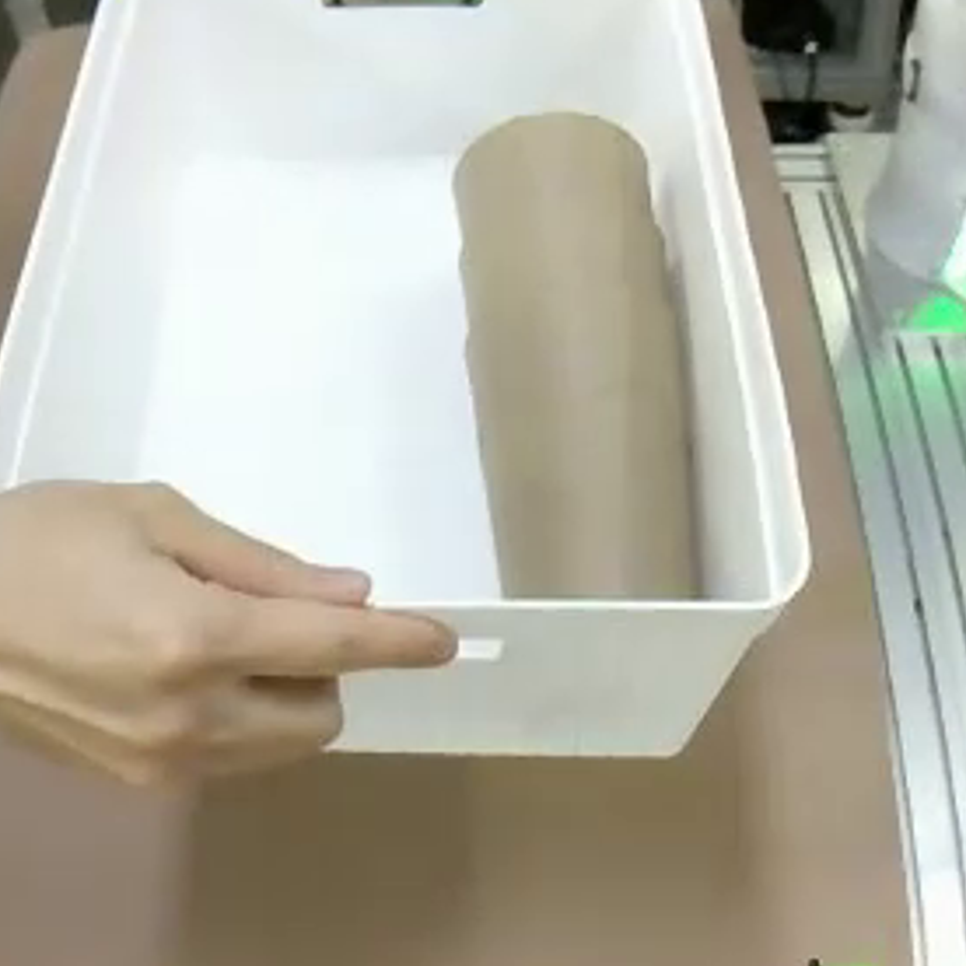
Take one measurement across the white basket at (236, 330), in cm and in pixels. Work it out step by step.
Real span ≈ 26.4 cm
Opposite edges: (8, 336), (768, 336)
Span in the image = 768 − 8 = 760 px
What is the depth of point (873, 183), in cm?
96.9
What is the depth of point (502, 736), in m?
0.44
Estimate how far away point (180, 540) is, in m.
0.33
